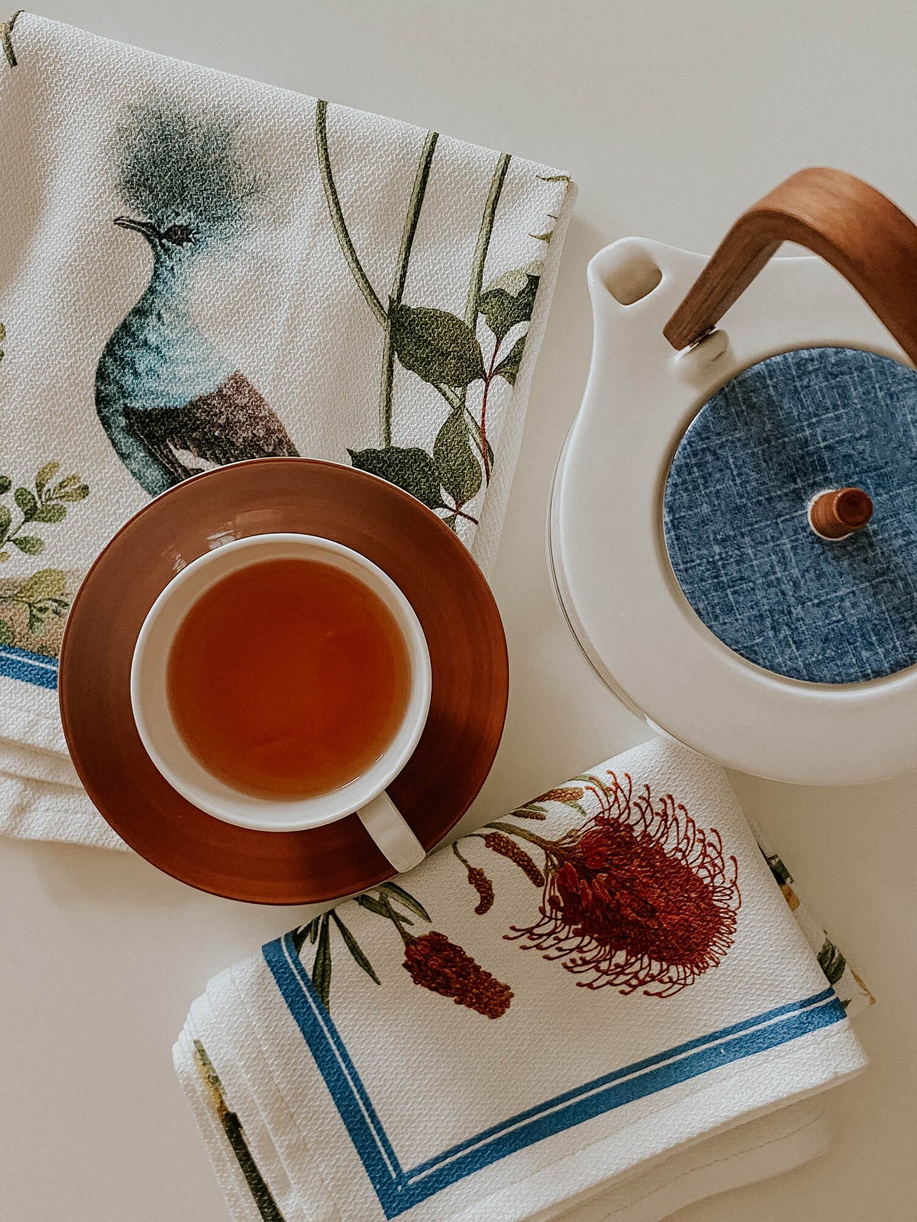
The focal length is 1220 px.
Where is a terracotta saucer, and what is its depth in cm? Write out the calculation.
Location: (261, 513)
Opposite edges: (89, 795), (467, 557)
Span in the image = √((467 − 89)² + (795 − 557)²) = 447 px
Physical span ≈ 14.8 cm
Distance from the camera = focal length × physical span / span in the image = 1220 × 14.8 / 447 = 40.4 cm
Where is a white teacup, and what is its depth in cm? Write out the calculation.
Location: (280, 808)
Opposite edges: (172, 578), (414, 864)
Span in the image = √((414 − 172)² + (864 − 578)²) = 375 px
Physical span ≈ 11.8 cm
Distance from the camera = focal length × physical span / span in the image = 1220 × 11.8 / 375 = 38.4 cm
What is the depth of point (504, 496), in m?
0.437
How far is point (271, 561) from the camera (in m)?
0.392
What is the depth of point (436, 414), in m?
0.430
